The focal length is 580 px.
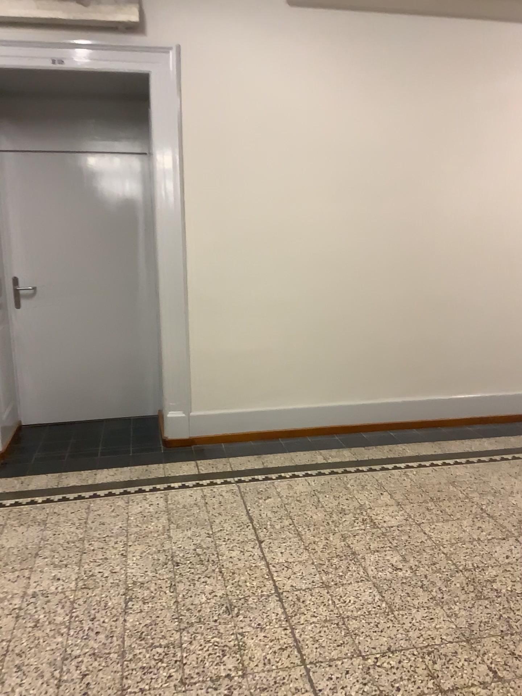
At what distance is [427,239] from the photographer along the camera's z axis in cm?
405

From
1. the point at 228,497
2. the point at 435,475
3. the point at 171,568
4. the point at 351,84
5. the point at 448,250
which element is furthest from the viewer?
the point at 448,250

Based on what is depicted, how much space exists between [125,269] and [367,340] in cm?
185

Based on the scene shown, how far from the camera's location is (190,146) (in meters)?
3.61

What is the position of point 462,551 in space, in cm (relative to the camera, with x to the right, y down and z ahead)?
(92, 96, 262)

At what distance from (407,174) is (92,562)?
3064 mm

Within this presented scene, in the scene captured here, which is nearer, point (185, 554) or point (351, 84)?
point (185, 554)

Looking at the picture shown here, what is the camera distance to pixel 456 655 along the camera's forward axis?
2.00 metres

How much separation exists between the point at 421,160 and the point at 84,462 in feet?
9.75

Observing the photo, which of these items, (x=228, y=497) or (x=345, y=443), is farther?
(x=345, y=443)

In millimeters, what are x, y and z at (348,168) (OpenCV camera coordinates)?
(585, -1140, 3836)

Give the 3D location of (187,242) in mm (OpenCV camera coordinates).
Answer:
(-463, -630, 3705)

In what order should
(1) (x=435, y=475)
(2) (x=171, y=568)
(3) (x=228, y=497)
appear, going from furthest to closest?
(1) (x=435, y=475) → (3) (x=228, y=497) → (2) (x=171, y=568)

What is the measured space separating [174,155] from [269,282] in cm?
101

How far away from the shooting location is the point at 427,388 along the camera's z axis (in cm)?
428

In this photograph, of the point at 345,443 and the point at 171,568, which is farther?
the point at 345,443

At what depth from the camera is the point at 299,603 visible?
2260mm

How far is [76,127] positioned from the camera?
4.01 meters

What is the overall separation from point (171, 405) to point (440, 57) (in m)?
2.92

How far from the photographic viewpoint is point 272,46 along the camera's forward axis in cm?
358

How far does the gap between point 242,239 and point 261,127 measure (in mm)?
707

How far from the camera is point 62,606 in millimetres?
2256

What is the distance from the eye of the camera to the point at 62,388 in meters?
4.37
